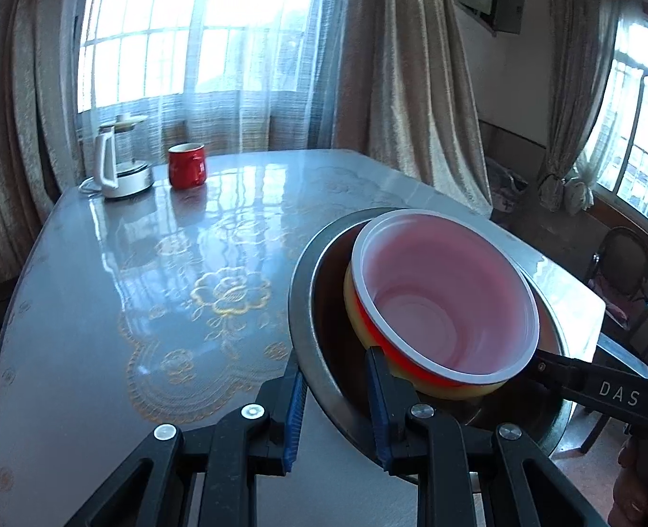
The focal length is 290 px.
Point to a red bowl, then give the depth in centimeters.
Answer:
(442, 298), 18.7 centimeters

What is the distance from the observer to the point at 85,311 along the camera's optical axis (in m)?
0.260

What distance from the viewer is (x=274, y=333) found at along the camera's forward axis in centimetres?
28.7

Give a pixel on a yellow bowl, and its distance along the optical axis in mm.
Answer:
(355, 310), 128 mm

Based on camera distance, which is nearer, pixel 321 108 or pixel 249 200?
pixel 249 200

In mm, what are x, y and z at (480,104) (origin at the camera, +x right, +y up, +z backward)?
(1240, 1299, -1856)

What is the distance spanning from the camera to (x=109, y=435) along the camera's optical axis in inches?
6.30

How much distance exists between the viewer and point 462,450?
0.055 metres

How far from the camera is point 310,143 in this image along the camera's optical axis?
3.923ft

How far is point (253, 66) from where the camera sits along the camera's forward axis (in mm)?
904

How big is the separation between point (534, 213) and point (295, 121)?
6.175ft

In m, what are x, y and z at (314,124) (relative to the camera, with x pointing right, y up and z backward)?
(-0.045, 0.594, -1.160)

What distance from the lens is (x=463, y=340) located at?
17.0 cm

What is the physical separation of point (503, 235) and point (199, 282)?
63.3 centimetres

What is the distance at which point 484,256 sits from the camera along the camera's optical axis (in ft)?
0.564

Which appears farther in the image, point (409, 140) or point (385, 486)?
point (409, 140)

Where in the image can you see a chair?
[623,269]

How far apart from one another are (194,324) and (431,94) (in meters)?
1.288

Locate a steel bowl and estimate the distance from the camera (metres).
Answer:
(303, 288), 0.133 metres

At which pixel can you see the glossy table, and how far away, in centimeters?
(148, 279), 32.5 centimeters

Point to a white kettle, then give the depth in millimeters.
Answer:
[117,169], 491 millimeters

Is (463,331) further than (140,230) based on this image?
No

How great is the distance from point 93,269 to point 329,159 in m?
0.720
